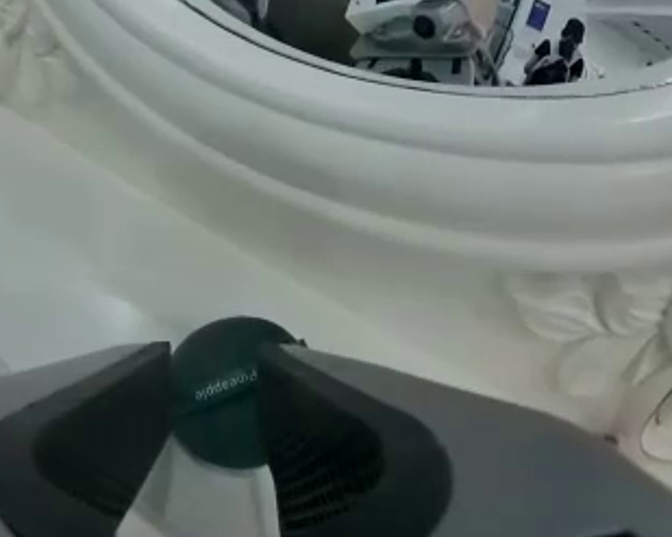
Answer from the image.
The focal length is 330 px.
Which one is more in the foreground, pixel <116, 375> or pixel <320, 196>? Of pixel <116, 375> and pixel <320, 196>, the one in front from the camera's view is pixel <116, 375>.
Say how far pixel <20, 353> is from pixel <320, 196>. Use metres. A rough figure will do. Pixel <20, 353> and pixel <320, 196> sit about 0.13 m from each other.
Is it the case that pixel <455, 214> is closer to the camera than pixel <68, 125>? yep
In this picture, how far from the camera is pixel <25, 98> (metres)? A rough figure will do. Seen from the camera, pixel <25, 98> lies at a depth of 0.14 m.
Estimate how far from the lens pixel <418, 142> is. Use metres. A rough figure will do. From the lens, pixel <418, 142> is about 0.10 m away.
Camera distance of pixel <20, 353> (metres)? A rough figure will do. Pixel <20, 353> has a depth from the camera of 0.09 m.
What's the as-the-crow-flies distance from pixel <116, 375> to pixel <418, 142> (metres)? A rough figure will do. Pixel <116, 375> and pixel <418, 142> sit about 0.11 m from each other.
